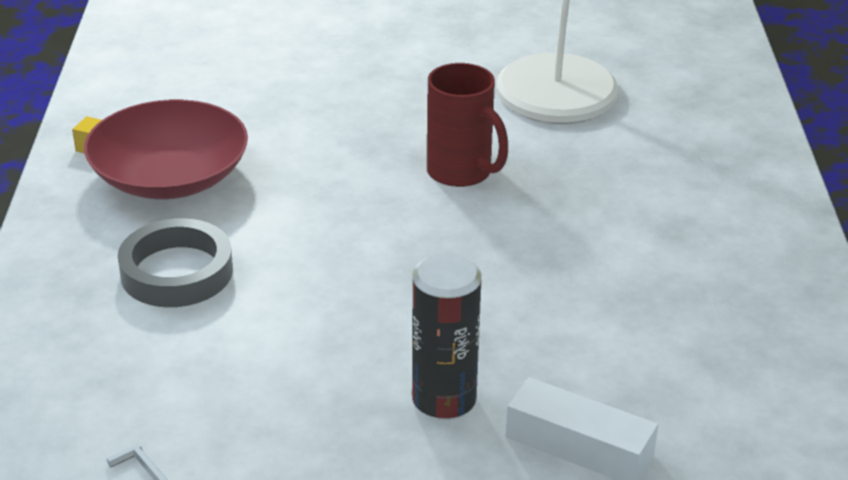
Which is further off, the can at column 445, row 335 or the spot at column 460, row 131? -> The spot at column 460, row 131.
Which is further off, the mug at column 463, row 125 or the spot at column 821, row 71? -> The spot at column 821, row 71.
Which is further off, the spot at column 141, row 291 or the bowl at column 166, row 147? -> The bowl at column 166, row 147.
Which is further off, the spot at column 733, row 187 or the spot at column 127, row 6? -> The spot at column 127, row 6.
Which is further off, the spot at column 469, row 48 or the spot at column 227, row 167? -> The spot at column 469, row 48.
